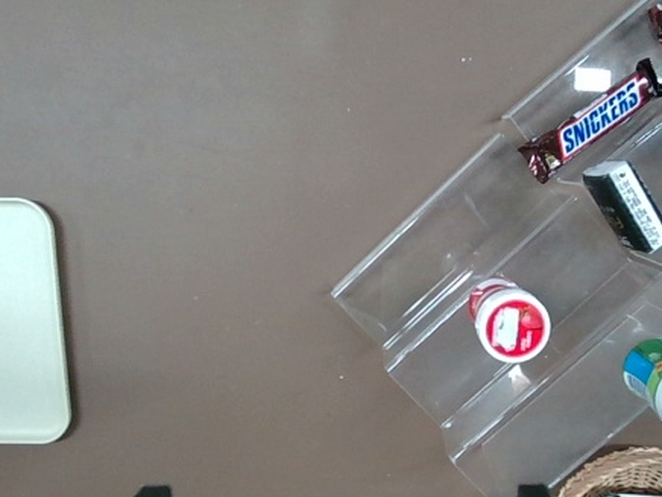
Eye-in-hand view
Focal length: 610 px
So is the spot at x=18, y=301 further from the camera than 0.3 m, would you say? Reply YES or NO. YES
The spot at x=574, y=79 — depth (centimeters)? 56.7 cm
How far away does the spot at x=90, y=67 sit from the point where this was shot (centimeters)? 62.0 cm
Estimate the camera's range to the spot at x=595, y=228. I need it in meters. 0.582 m
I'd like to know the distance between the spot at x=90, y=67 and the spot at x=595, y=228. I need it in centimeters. 51.8 cm
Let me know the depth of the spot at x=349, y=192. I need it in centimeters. 60.6 cm
